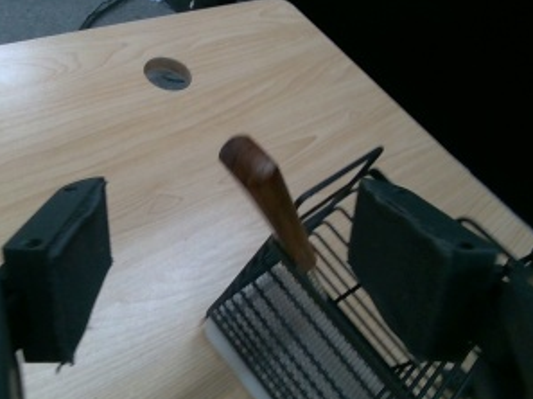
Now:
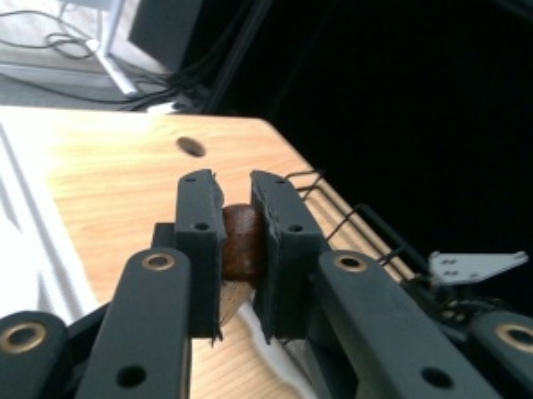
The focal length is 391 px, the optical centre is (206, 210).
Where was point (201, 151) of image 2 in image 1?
[184, 77]
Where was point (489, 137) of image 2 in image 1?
out of view
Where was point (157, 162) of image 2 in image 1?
[109, 117]
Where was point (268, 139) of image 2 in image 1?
[290, 29]
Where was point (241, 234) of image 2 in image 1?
moved
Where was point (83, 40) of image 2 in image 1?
out of view
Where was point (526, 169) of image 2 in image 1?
out of view
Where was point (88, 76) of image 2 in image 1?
out of view
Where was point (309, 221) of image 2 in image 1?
on the gripper
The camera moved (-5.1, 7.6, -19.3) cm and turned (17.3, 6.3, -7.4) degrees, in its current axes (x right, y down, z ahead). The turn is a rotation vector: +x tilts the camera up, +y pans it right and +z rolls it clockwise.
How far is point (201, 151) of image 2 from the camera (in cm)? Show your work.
Same point in image 1: (184, 77)
Lens distortion: small
With the camera's turn undone = (184, 77) rotated by (-17.3, -6.3, 7.4) degrees = (152, 195)
Shift in x = 152 − 201 = -49 px
Pixels from centre = 152 − 206 = -54 px
Depth = (focal length × move right − pixels from centre × move ahead) / shift = (391 × (-5.1) − (-54) × (-19.3)) / (-49) = (-1994.1 − 1042.2) / (-49) = -3036.3 / (-49) = 62.0 cm
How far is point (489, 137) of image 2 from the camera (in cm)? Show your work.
Same point in image 1: out of view, so can't triangulate
Depth ≈ 107.9 cm
